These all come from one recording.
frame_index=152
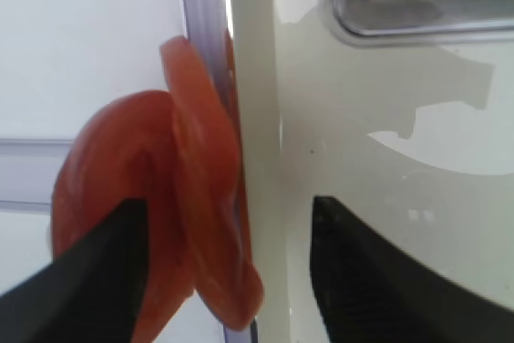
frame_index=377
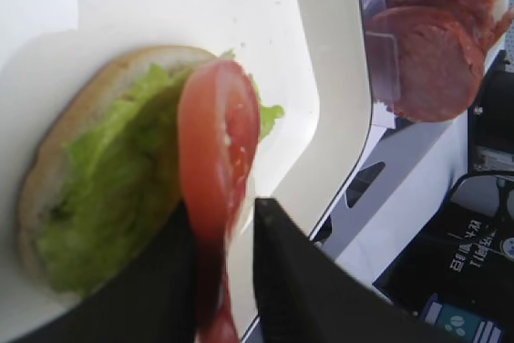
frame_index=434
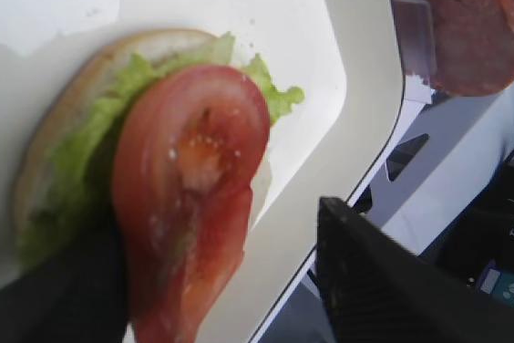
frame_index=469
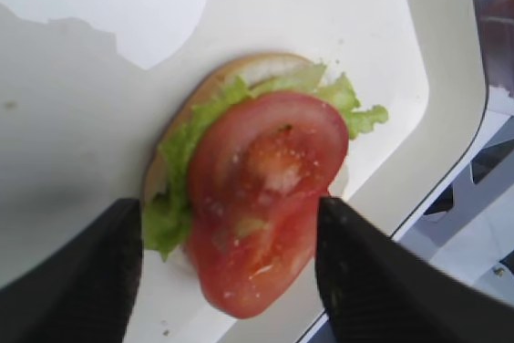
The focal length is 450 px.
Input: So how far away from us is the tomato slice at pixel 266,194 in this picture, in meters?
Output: The depth is 0.147 m.
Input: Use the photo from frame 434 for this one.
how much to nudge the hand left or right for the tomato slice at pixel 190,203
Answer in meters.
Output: Probably 0.010 m to the left.
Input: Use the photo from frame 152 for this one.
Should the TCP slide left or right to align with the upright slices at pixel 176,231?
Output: My answer: left.
